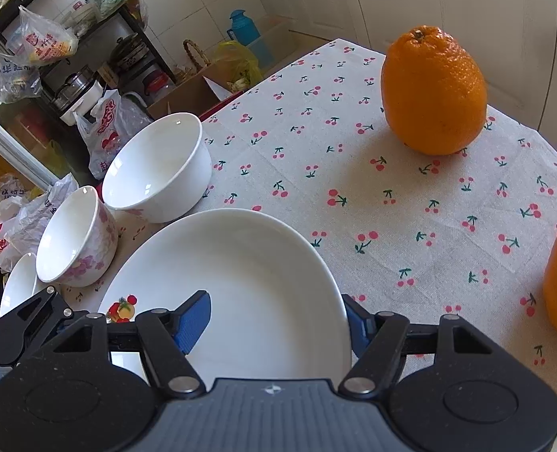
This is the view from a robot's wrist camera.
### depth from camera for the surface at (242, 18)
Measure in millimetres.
~1275 millimetres

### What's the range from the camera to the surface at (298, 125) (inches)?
~10.5 inches

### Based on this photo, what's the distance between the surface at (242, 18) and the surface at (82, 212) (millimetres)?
~1466 millimetres

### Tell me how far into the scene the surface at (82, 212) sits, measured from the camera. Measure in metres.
~0.277 metres

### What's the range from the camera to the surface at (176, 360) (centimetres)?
~6.4 centimetres

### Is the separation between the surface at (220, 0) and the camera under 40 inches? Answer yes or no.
no

